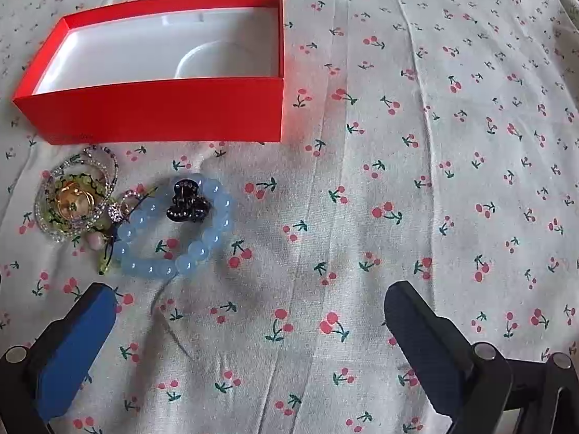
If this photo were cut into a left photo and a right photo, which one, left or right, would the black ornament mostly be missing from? right
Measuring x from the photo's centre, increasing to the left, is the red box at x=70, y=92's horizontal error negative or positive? positive
